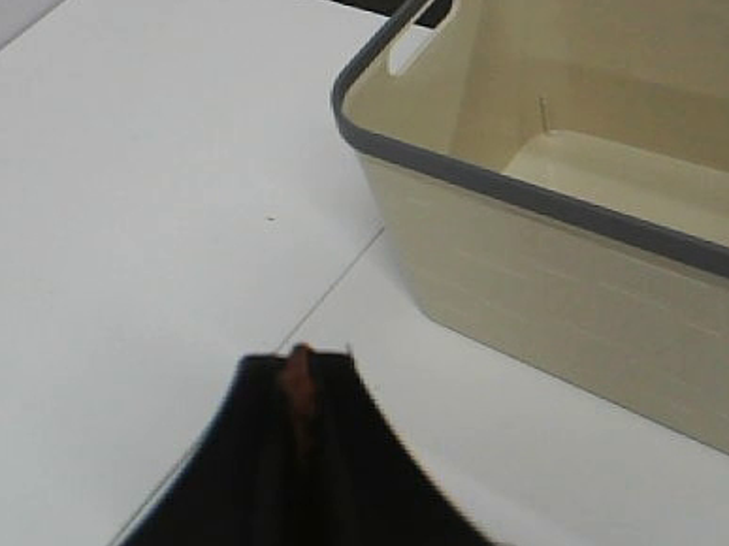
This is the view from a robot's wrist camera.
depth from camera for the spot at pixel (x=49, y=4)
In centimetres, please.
110.9 centimetres
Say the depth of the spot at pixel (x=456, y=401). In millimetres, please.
657 millimetres
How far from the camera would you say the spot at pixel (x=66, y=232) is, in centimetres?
85.3 centimetres
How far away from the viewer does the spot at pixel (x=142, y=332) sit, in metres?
0.759 metres
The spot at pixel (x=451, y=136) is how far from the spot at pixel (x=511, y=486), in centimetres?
25.0 centimetres
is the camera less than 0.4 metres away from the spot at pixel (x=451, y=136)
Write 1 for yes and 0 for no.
0
